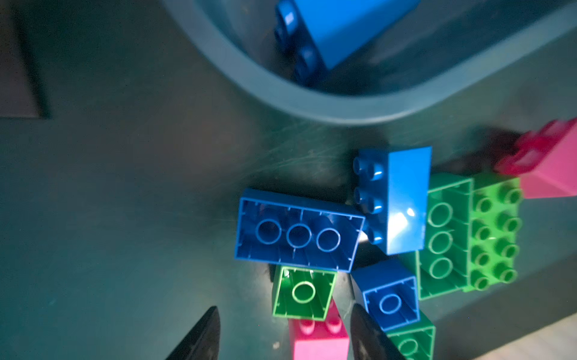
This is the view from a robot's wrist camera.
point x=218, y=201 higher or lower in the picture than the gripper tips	higher
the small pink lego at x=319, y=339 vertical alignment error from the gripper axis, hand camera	3.3 cm down
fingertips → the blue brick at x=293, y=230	3.6 cm
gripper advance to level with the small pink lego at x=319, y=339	0.6 cm
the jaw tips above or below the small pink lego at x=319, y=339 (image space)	above
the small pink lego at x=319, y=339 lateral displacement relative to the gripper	2.0 cm to the right
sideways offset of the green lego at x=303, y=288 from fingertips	1.1 cm to the right
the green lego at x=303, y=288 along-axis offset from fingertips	2.1 cm
